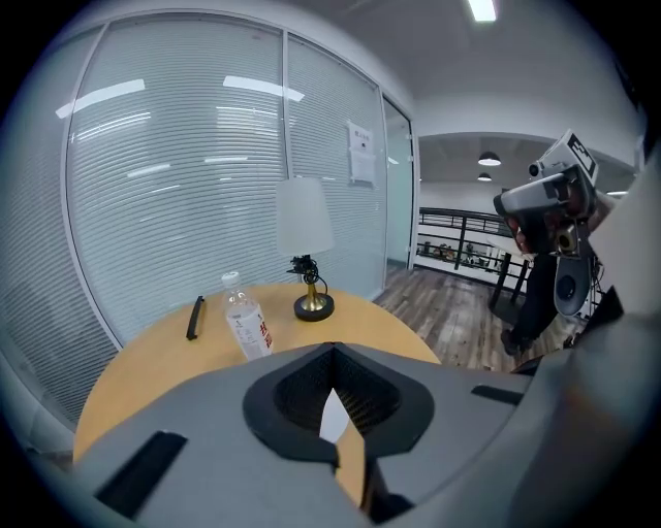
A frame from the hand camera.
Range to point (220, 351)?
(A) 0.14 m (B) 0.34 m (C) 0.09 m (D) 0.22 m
B
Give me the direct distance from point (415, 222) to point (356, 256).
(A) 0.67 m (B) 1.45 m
B
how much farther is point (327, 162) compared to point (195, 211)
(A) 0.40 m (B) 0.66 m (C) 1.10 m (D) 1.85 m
A
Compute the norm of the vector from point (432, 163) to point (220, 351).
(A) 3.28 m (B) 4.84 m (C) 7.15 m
B
